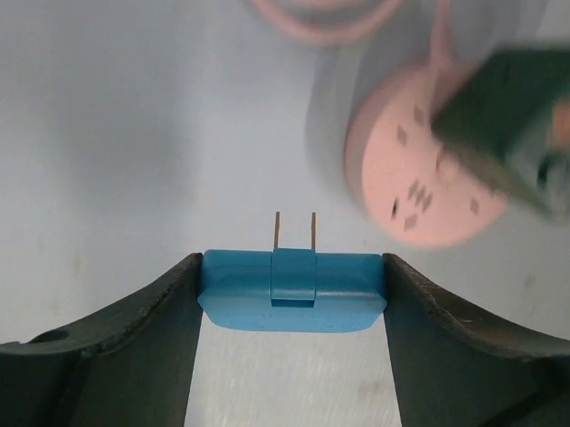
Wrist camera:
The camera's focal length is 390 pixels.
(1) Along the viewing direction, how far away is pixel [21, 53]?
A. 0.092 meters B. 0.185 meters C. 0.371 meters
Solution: B
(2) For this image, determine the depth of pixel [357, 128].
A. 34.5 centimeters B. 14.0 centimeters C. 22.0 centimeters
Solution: C
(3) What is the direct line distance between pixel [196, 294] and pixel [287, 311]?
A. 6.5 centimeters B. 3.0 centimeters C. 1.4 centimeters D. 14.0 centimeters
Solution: B
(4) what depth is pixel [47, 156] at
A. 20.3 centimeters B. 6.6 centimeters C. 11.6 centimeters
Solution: A
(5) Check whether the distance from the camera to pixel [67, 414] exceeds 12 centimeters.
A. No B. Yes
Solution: A
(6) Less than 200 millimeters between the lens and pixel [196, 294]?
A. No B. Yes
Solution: B
